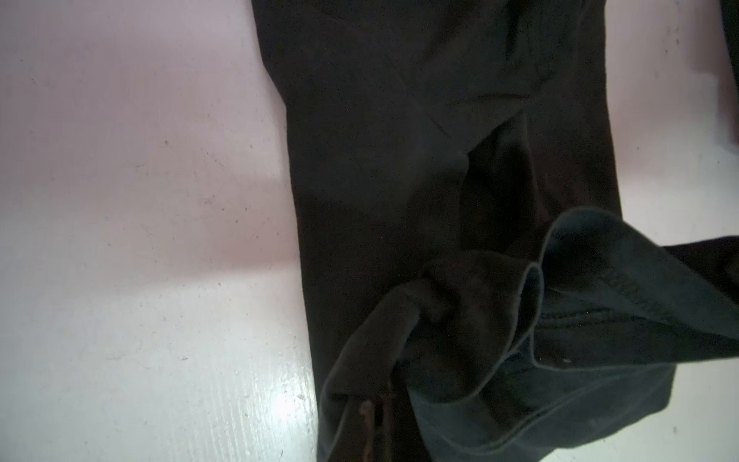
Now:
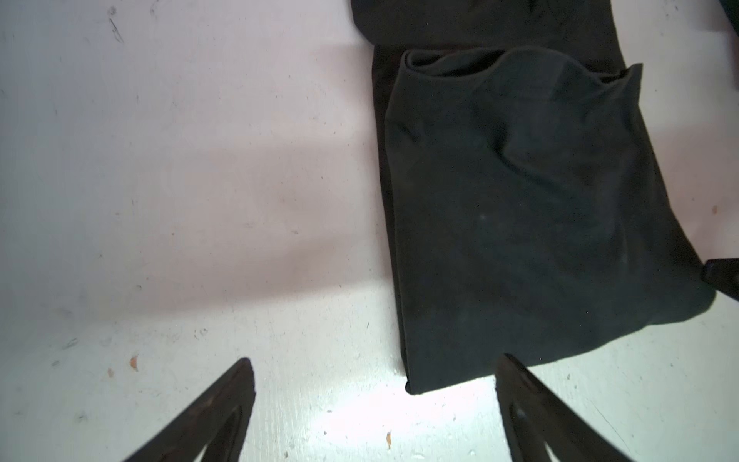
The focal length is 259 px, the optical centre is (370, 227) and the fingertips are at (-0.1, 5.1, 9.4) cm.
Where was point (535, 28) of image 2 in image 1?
[509, 85]
